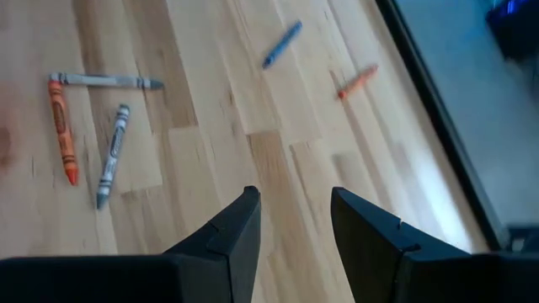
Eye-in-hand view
Input: Of right or left, which half of the picture lacks the reddish-orange crayon at pixel (55, 87)?
Output: right
Input: In a depth map from this camera where larger values mean farther, would the blue crayon at pixel (295, 29) have a larger value than the reddish-orange crayon at pixel (55, 87)?
Output: yes
Input: The reddish-orange crayon at pixel (55, 87) is not as close as the blue crayon at pixel (295, 29) to which side edge of the photo, right or left?
Output: right
